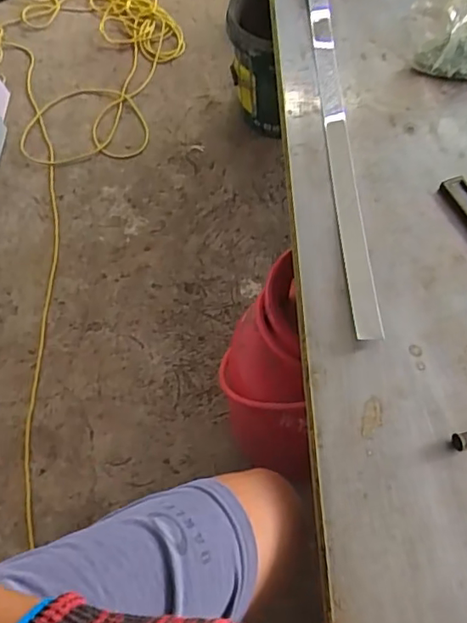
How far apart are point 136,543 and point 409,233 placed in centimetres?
40.1

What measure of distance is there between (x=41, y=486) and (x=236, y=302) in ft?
1.969

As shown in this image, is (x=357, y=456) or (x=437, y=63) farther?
(x=437, y=63)

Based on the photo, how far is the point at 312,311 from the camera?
0.558m

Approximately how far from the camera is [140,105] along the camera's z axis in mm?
1845

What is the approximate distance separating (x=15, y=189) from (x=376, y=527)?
1.435 metres

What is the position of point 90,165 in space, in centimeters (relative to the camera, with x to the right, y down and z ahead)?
(-40.5, -41.3, 166.1)

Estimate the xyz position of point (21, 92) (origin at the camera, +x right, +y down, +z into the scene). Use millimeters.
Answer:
(-637, -661, 1774)

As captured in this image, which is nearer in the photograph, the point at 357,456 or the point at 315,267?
the point at 357,456

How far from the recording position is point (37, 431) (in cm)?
126.5

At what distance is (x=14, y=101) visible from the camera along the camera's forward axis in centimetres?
177.9

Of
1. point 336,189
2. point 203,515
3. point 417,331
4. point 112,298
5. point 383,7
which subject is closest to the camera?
point 203,515

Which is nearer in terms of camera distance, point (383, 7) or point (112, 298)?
point (383, 7)

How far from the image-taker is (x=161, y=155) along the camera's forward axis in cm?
168.8

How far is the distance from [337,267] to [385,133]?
0.666ft

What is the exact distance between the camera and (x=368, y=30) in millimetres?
783

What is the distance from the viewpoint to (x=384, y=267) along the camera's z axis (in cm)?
57.5

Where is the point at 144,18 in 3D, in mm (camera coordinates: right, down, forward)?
(-293, -973, 1940)

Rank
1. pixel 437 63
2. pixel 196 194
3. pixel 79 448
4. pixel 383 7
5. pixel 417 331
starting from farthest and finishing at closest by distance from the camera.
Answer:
pixel 196 194 → pixel 79 448 → pixel 383 7 → pixel 437 63 → pixel 417 331

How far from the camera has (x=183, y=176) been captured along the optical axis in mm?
1639

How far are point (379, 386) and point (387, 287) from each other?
0.106 meters

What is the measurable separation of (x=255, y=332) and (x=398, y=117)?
377mm

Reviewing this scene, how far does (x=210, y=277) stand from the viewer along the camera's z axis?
1.462 metres
